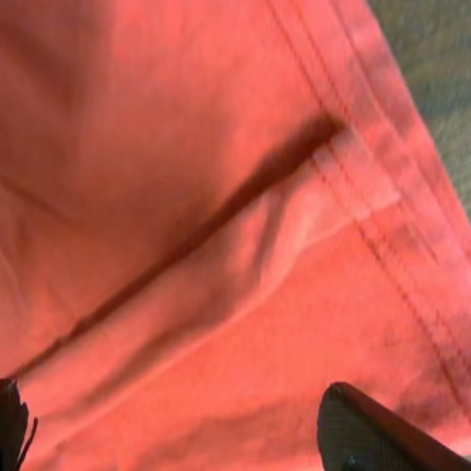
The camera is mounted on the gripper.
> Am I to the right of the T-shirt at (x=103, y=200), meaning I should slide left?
Yep
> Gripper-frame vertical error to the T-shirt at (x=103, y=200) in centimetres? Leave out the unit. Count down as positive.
-1.0
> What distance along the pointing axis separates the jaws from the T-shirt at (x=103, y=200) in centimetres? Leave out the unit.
10.3
